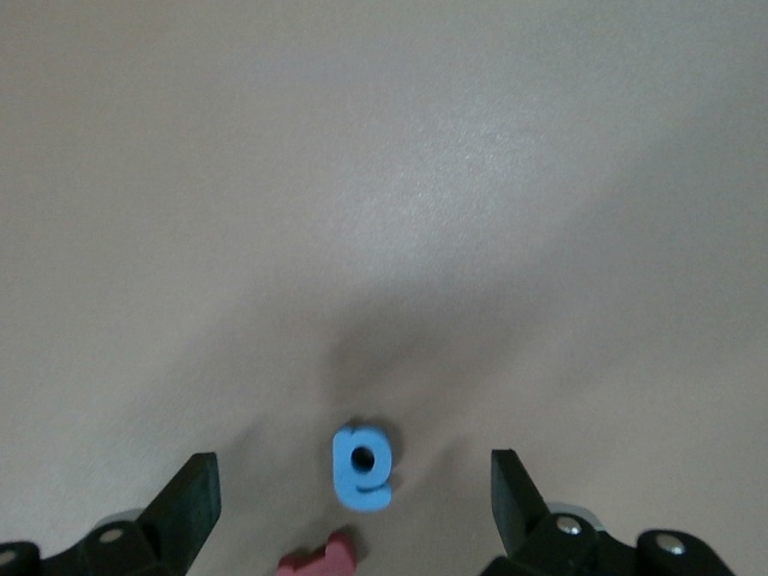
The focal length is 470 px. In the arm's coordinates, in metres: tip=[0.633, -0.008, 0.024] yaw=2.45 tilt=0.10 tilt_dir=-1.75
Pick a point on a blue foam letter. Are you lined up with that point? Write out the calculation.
Blue foam letter: at (364, 491)
Going straight down, the gripper lands at: (362, 435)
Offset right in the image ~ 0.001 m
Offset up in the image ~ -0.024 m
Image right, in the arm's axes = (cos(yaw), sin(yaw)) = (cos(2.45), sin(2.45)) = (-0.770, 0.638)
Image up, in the arm's axes = (-sin(yaw), cos(yaw)) = (-0.638, -0.770)
Move = offset right * image right + offset up * image up = 0.001 * (-0.770, 0.638) + (-0.024) * (-0.638, -0.770) = (0.015, 0.019) m
Goal = tip + move = (0.633, -0.008) + (0.015, 0.019) = (0.648, 0.011) m
Distance to move = sqrt(0.015**2 + 0.019**2) = 0.024 m
Lined up (within 0.02 m)? 0.024 >= 0.02, so no
